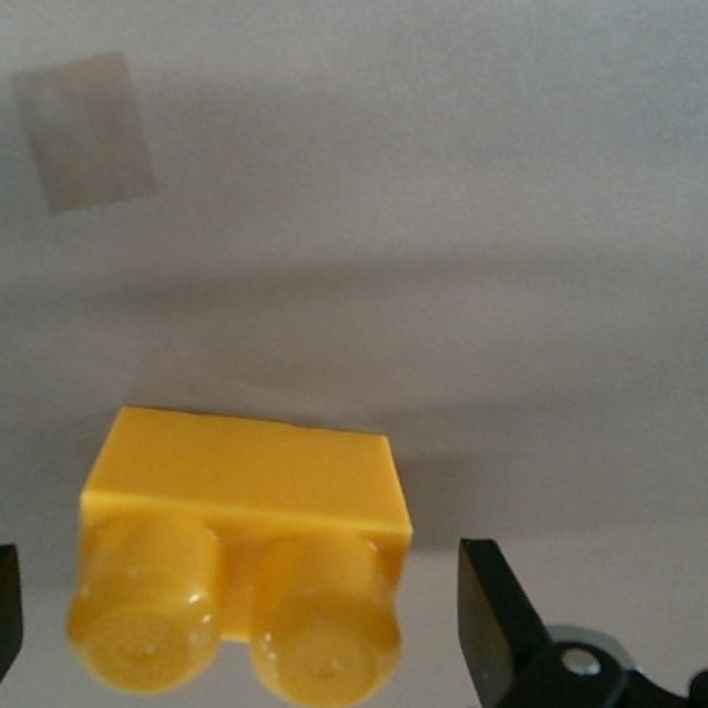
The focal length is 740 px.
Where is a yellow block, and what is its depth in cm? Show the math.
Location: (259, 534)
Endpoints: (82, 544), (398, 576)
Size in pixels = sqrt((398 - 82)^2 + (576 - 544)^2) = 318 px
Actual size: about 6.2 cm
Distance = focal length * actual size / size in pixels = 740 * 6.2 / 318 = 14.4 cm
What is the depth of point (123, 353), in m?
0.170
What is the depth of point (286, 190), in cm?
16.0
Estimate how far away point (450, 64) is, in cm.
15.4
